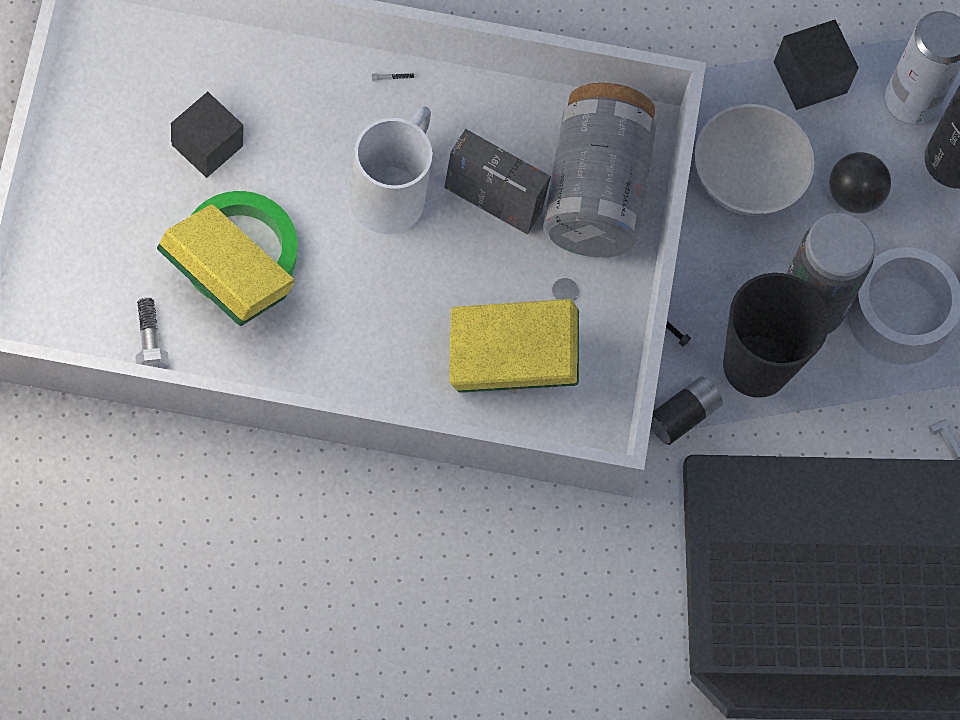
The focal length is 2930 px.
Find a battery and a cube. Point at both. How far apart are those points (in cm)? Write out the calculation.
Battery: pixel (685, 410), depth: about 259.0 cm
Cube: pixel (207, 134), depth: about 262.9 cm
Offset in the image plane: about 49.3 cm
Depth offset = 262.9 - 259.0 = 3.9 cm
Distance = sqrt(offset in the image plane^2 + depth offset^2) = sqrt(49.3^2 + 3.9^2) = 49.5 cm
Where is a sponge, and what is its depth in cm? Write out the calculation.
Location: (514, 346)
Opposite edges: (450, 349), (578, 341)
Size in pixels = sqrt((578 - 450)^2 + (349 - 341)^2) = 128 px
Actual size: about 11.5 cm
Distance from the camera = focal length * actual size / size in pixels = 2930 * 11.5 / 128 = 263.2 cm
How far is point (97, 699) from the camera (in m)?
2.485
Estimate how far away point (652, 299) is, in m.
2.634
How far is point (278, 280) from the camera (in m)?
2.576
